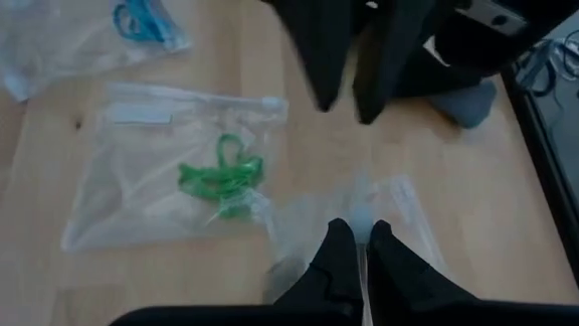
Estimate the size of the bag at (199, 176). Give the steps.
Real size ≈ 14.2 cm
Endpoints: (87, 166), (264, 183)
Size in the image = sqrt((264 - 87)^2 + (183 - 166)^2) = 178 px
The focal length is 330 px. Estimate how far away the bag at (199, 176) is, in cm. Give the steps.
Depth = focal length * real size / size in the image = 330 * 14.2 / 178 = 26.3 cm
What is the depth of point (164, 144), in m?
0.28
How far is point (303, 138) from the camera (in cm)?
32.2
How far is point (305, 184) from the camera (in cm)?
30.4
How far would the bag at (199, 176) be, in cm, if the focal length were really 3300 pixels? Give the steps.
Depth = focal length * real size / size in the image = 3300 * 14.2 / 178 = 263.3 cm
